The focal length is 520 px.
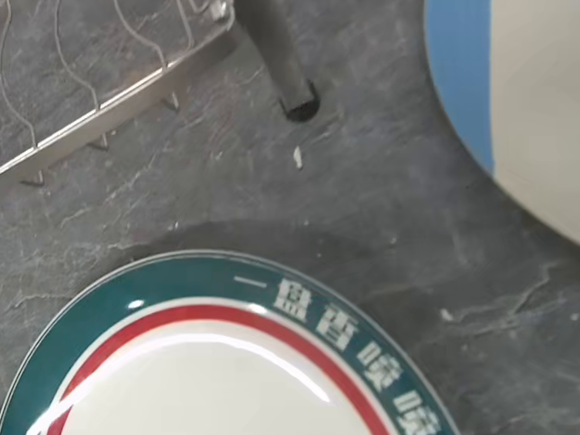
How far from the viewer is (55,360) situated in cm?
22.2

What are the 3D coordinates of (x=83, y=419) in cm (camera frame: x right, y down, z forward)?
(-9.6, 9.0, 22.5)

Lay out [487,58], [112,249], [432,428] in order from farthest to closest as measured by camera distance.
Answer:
[112,249] → [487,58] → [432,428]

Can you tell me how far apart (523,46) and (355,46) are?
0.197 ft

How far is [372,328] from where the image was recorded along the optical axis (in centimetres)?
19.4

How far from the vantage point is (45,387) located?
221 millimetres

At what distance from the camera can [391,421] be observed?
195mm

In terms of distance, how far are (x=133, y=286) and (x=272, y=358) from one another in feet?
0.216

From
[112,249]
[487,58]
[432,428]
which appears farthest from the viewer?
[112,249]

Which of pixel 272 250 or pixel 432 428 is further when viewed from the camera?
pixel 272 250

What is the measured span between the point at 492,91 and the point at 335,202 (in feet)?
0.220

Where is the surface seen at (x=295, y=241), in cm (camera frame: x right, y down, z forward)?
(0.0, 1.0, 23.1)

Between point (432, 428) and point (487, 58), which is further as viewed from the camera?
point (487, 58)

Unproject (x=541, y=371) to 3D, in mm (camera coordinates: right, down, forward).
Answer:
(81, 49, 205)

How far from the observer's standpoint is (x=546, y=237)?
0.213 m

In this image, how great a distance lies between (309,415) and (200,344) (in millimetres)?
50

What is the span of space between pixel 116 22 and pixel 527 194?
0.685ft

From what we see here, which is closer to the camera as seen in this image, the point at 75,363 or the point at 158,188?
the point at 75,363

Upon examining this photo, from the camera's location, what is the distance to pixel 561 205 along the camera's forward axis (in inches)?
8.08

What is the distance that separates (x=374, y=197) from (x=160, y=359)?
111 millimetres

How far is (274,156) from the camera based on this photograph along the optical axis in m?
0.240

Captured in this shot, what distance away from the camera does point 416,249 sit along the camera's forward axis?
0.725ft

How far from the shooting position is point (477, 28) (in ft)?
0.740
